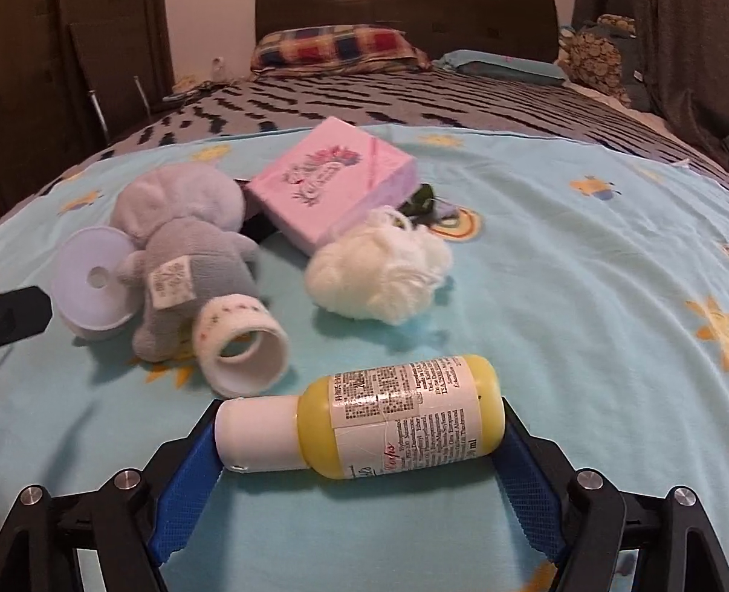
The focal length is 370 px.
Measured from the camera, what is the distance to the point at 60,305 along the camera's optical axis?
120 millimetres

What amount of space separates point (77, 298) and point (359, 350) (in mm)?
126

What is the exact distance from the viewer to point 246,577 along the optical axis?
0.080 metres

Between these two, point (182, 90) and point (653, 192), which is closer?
point (653, 192)

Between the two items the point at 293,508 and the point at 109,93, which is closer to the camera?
the point at 293,508

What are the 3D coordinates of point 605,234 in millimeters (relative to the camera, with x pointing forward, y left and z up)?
(208, -160, 42)

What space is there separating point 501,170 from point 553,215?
76mm

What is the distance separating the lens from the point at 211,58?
1549mm

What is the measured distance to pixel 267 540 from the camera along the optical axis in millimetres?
89

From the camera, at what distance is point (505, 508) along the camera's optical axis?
0.091 metres

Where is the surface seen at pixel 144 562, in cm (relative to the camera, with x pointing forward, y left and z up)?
(4.4, 3.8, -4.6)

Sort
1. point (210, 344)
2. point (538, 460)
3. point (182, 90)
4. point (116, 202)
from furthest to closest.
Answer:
point (182, 90)
point (116, 202)
point (210, 344)
point (538, 460)

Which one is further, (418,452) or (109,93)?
(109,93)

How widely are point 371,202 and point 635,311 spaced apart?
147 mm

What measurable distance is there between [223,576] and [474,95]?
0.938 meters

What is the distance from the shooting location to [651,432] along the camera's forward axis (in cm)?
10.0

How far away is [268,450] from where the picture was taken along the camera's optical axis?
0.310 ft

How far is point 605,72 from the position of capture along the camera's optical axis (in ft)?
3.653

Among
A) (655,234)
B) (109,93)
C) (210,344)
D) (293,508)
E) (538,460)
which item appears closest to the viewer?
(538,460)

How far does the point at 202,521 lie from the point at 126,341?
0.108m

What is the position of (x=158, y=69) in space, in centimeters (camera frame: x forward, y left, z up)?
(148.4, 108.1, 121.8)

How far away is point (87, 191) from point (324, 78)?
108.6 cm

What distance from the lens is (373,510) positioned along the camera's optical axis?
9.5 cm
